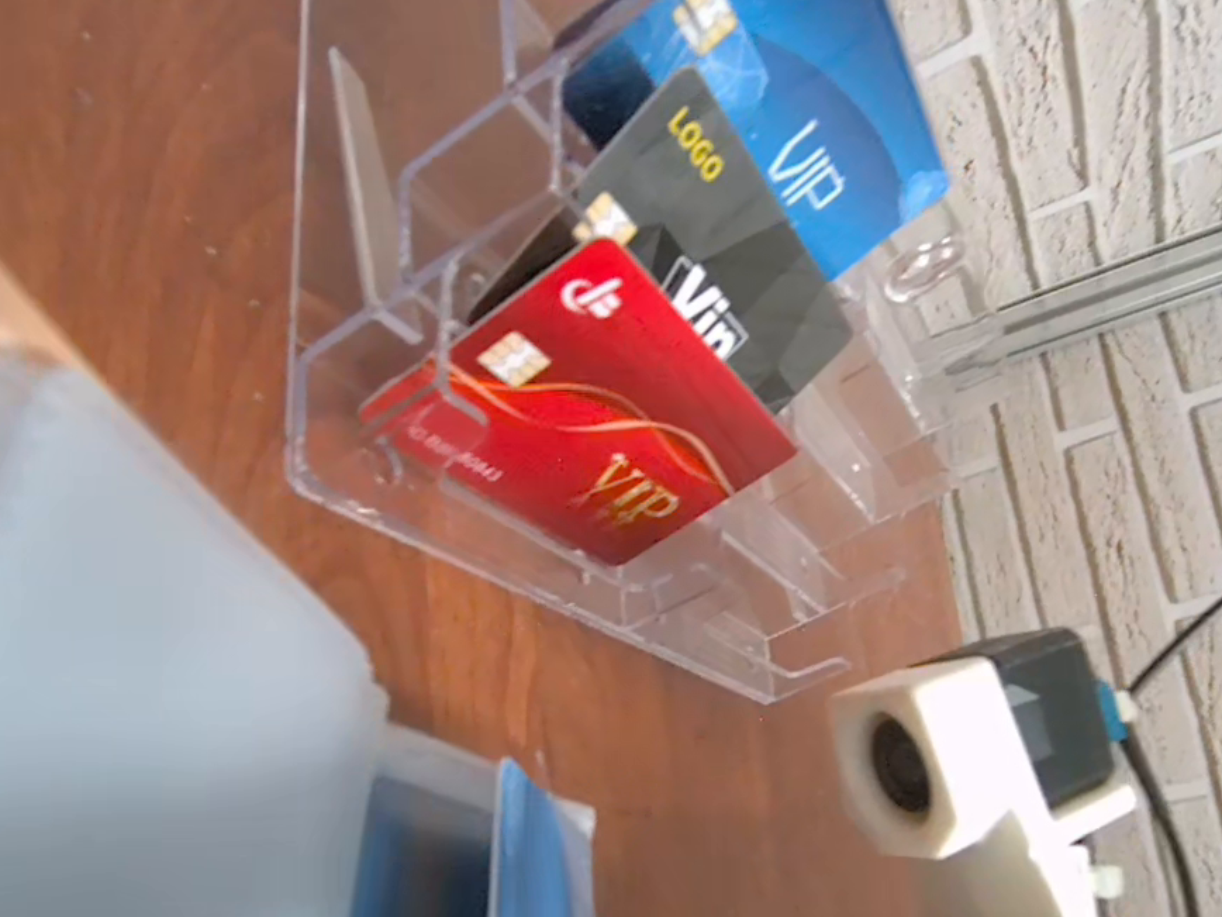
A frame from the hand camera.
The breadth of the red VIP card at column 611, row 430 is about 54 millimetres.
